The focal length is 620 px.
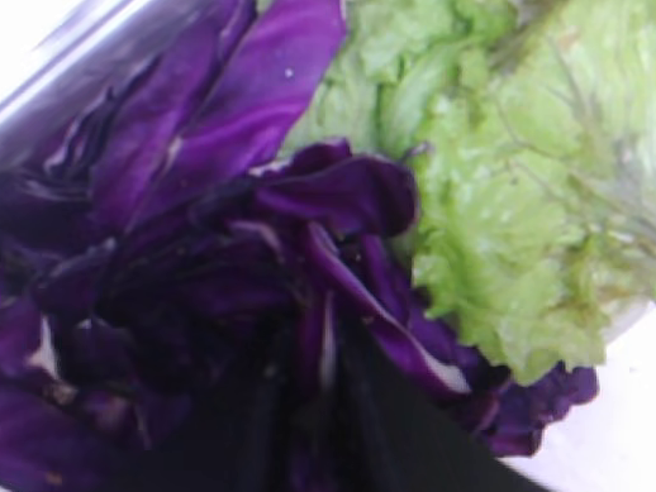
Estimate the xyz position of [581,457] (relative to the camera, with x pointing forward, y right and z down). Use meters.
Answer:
(0.167, 0.066, 0.055)

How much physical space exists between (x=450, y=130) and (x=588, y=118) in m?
0.031

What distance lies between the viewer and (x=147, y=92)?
0.102m

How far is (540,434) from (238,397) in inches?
3.31

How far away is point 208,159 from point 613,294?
0.092 meters

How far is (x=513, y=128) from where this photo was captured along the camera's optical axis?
11.4cm

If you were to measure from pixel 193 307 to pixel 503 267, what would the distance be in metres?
0.060

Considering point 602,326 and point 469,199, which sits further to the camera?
point 602,326

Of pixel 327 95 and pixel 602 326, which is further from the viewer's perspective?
pixel 602 326

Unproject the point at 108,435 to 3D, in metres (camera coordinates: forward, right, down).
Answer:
(0.121, -0.043, 0.037)

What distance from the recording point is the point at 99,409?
0.121 m

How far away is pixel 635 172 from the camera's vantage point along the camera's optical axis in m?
0.128

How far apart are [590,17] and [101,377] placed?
0.113 meters

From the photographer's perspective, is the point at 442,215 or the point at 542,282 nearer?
the point at 442,215

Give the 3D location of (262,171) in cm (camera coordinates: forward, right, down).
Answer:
(11.2, -1.2, -1.4)

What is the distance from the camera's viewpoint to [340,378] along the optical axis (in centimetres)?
9.9

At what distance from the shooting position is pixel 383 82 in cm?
11.0

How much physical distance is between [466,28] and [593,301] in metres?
0.066

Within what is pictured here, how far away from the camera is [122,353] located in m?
0.117

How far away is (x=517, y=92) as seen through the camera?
0.113 m

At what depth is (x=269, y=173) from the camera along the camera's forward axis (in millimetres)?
112
